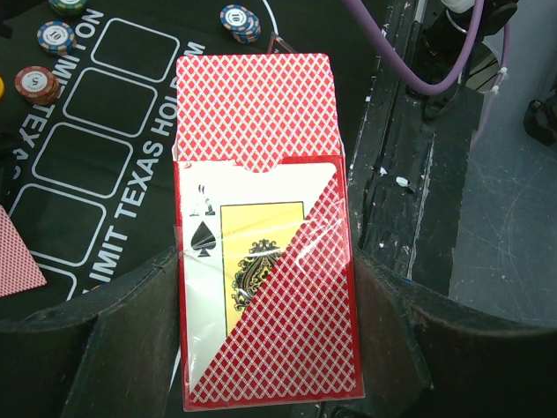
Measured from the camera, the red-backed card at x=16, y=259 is 33.8 cm away.
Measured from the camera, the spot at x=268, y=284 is 12.2 cm away.
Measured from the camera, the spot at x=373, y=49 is 49.6 cm away.
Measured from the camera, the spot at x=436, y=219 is 44.6 cm away.
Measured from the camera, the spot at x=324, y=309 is 8.1 cm away.
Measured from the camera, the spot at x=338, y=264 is 12.6 cm away.
